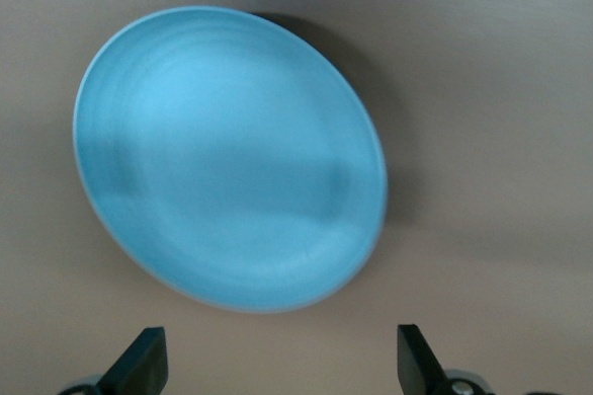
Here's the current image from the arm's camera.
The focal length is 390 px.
the blue plate at column 229, row 155 sideways distance from gripper - left: 4 cm
wrist-cam vertical offset from the gripper axis to the blue plate at column 229, row 155 - up: 7 cm
